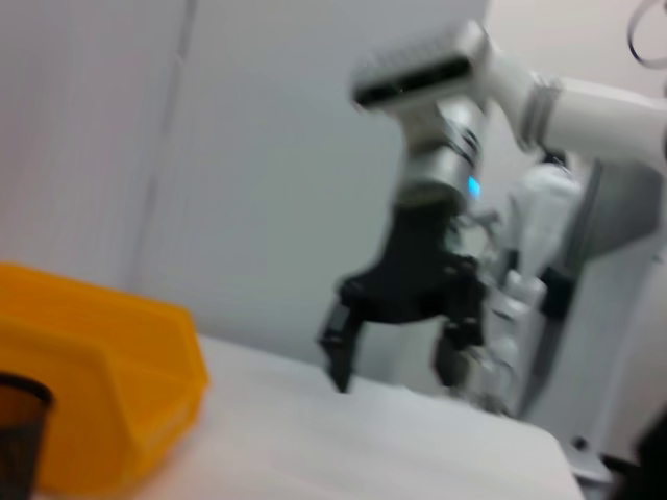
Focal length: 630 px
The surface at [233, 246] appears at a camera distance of 0.92 m.
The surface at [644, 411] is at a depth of 2.71 m.
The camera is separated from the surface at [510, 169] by 2.65 m.
